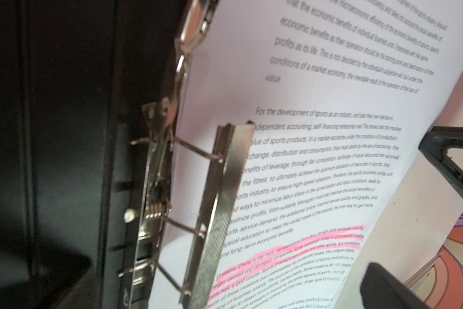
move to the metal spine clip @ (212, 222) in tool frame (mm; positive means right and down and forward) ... -3, -27, +0
